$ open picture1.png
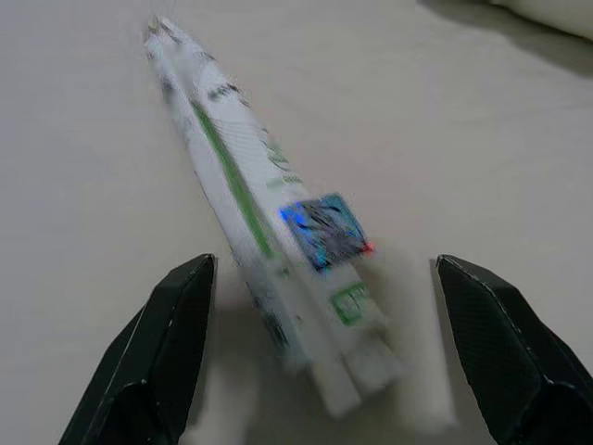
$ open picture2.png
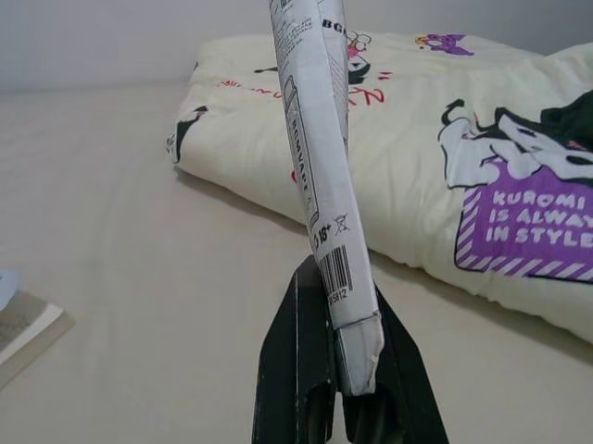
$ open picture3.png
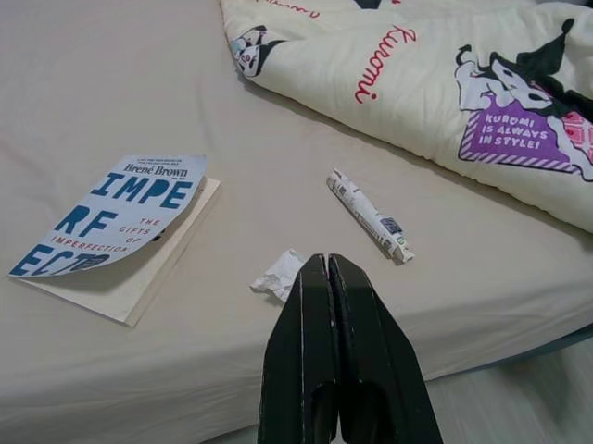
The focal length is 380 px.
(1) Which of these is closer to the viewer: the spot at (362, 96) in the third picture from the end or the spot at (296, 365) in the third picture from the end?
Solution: The spot at (296, 365) in the third picture from the end
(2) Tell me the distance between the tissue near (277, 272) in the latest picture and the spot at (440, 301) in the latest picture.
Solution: Around 19 cm
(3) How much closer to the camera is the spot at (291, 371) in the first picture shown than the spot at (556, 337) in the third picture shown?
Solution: 43 cm
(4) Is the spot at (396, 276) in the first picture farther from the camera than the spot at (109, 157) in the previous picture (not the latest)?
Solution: No
